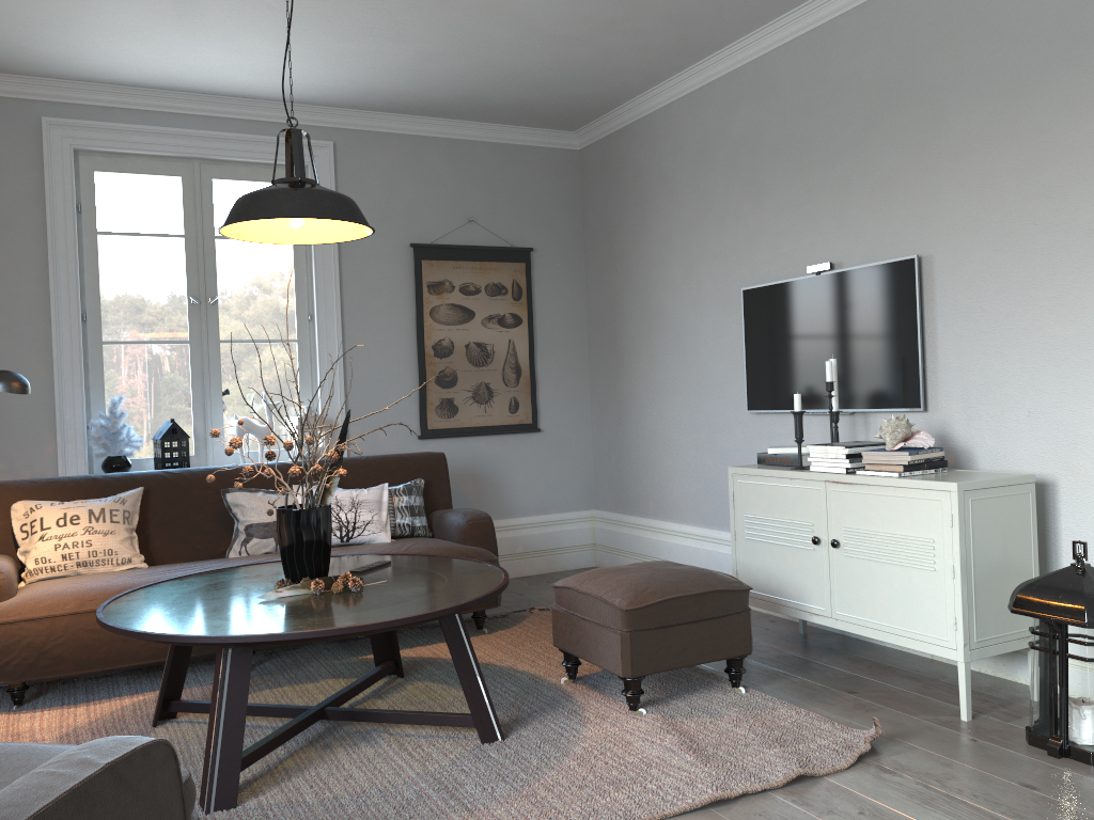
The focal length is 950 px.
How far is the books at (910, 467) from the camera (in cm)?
339.5
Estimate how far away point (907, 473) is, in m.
3.39
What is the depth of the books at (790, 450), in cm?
400.3
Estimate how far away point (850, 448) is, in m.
3.59
